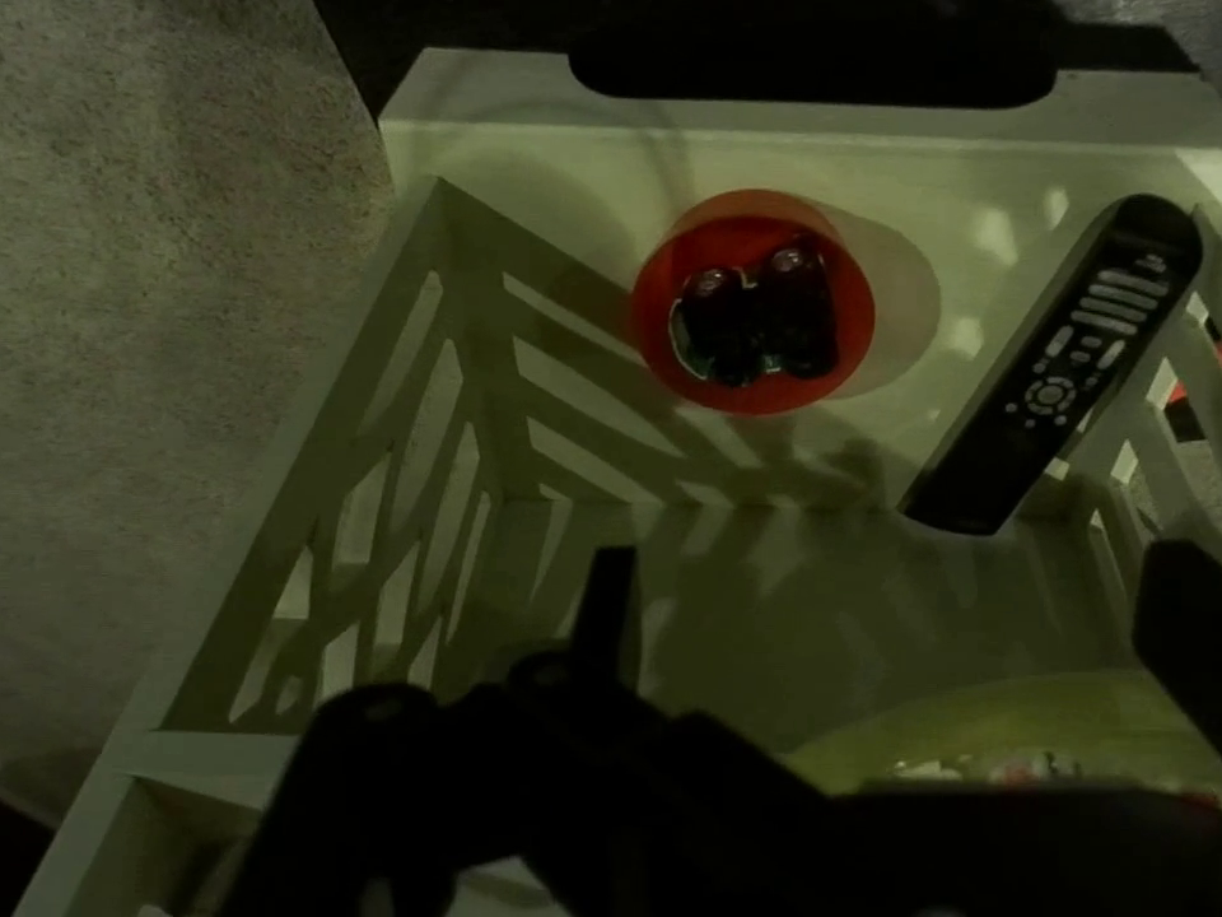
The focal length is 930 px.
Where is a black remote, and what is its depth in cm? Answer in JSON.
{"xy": [1139, 252], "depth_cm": 44.5}
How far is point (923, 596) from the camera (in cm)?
57.6
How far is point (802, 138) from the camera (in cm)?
44.2
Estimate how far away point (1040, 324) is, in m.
0.488
